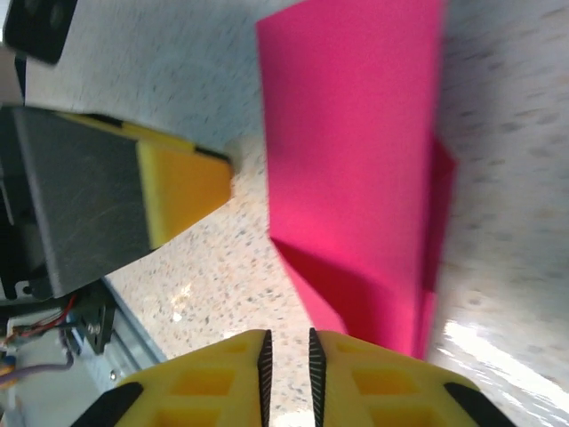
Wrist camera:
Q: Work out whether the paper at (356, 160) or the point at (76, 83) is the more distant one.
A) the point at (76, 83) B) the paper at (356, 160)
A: A
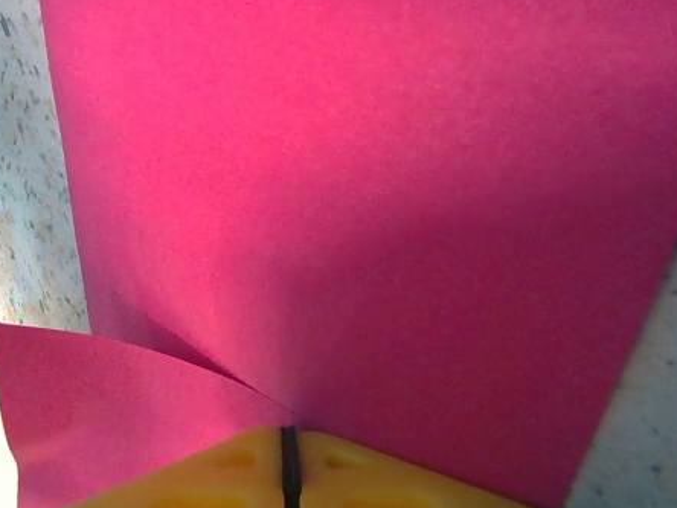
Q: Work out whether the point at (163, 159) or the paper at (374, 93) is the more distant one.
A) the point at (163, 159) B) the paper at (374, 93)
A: A
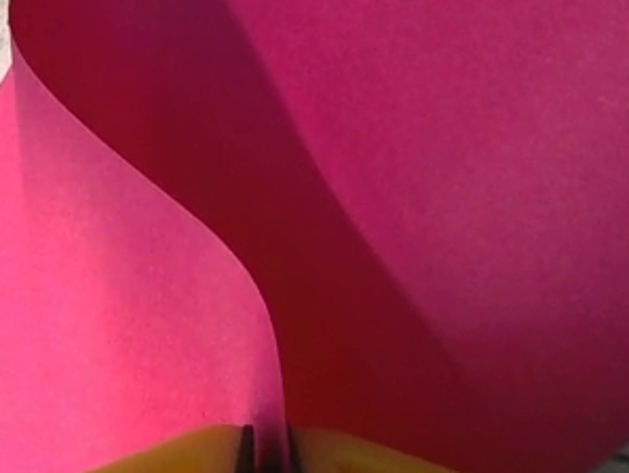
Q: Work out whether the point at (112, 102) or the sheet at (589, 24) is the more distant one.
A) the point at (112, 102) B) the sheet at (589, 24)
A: A
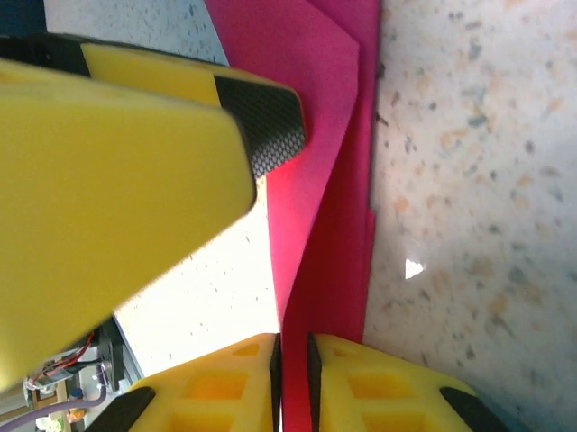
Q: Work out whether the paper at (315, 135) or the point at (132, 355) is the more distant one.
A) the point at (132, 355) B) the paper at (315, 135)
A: A
